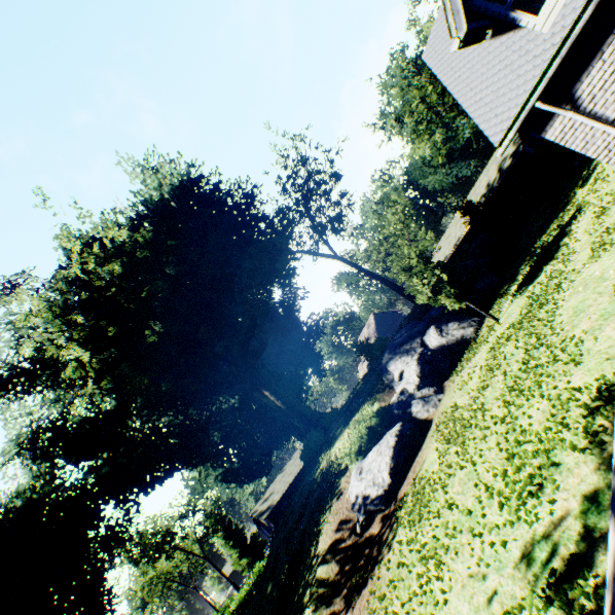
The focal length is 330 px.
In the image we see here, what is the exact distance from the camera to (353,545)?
11.1 metres

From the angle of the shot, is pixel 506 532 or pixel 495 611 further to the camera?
pixel 506 532

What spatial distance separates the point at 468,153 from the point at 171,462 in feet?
263

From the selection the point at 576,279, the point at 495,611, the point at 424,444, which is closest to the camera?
the point at 495,611

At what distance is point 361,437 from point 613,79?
13450 mm

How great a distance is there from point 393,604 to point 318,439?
651 inches

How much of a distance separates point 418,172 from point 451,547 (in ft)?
260

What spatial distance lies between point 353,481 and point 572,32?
1430 cm

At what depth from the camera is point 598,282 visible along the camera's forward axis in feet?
23.9

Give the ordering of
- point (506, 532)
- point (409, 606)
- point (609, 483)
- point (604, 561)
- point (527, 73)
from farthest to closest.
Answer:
point (527, 73) → point (409, 606) → point (506, 532) → point (609, 483) → point (604, 561)

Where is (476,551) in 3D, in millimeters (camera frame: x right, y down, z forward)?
(2743, 3963, 5423)

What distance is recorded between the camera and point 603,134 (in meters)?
6.95

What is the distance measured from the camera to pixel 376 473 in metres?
12.3

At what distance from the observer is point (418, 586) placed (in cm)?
636

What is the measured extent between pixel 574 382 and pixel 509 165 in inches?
1409

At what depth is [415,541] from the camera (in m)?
7.62

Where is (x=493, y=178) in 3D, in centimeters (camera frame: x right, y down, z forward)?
(2084, -1453, 3674)

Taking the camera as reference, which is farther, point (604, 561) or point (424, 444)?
point (424, 444)

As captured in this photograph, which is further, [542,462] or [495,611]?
[542,462]

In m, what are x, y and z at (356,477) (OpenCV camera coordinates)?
(1.90, 6.66, 13.03)

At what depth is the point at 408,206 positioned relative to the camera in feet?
226

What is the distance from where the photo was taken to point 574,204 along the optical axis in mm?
14268

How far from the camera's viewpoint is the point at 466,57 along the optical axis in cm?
946
